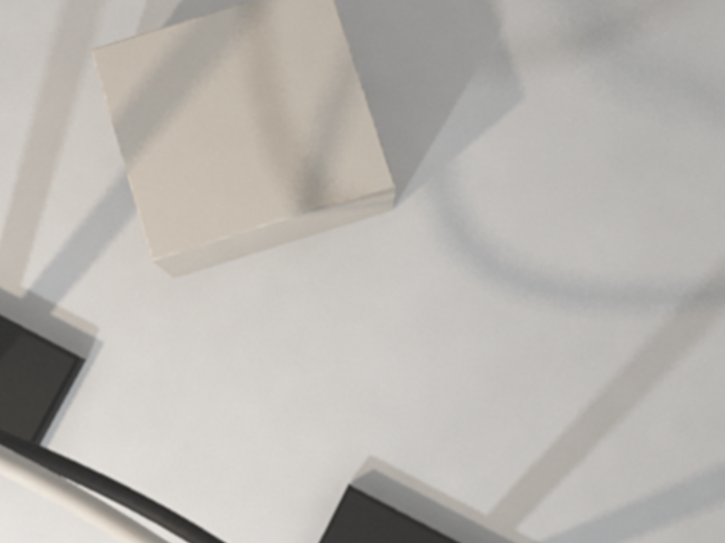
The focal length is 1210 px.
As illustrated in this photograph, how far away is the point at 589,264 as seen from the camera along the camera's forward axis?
0.587 meters

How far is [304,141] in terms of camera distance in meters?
0.532

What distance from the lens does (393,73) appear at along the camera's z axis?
1.968ft

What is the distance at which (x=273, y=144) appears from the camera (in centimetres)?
53.2

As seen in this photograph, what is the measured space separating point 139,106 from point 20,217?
0.101m

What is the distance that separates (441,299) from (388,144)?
81 millimetres

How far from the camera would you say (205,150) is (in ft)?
1.744

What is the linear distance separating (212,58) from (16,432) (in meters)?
0.196

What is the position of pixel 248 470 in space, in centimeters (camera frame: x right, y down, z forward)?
(-5.4, 9.4, 57.4)

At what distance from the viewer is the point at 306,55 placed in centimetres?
53.7

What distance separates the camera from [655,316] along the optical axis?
0.584 metres

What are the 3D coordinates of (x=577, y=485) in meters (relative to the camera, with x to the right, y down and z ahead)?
(0.101, 0.101, 0.573)

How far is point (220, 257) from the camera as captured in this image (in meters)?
0.568

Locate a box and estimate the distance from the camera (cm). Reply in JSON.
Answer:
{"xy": [244, 128], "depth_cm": 53.3}
